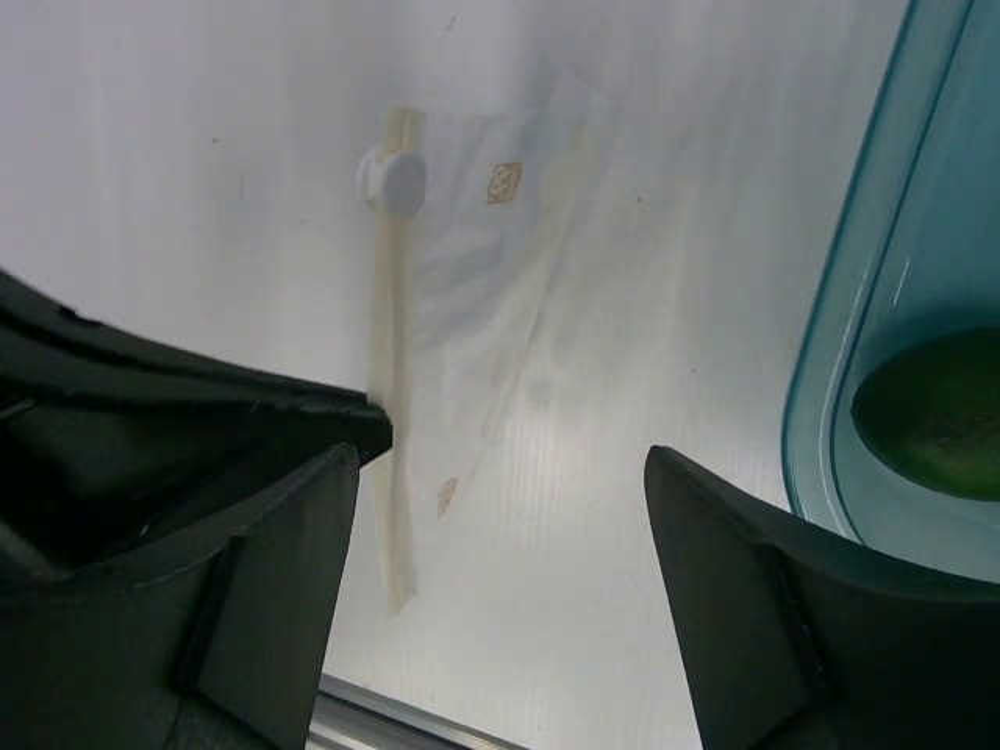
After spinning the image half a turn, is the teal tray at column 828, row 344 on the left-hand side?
yes
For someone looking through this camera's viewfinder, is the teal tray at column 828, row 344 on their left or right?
right
